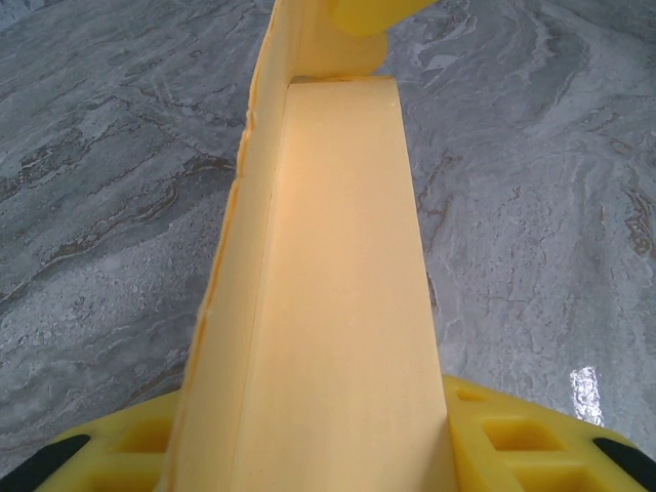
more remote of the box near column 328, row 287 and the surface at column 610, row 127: surface at column 610, row 127
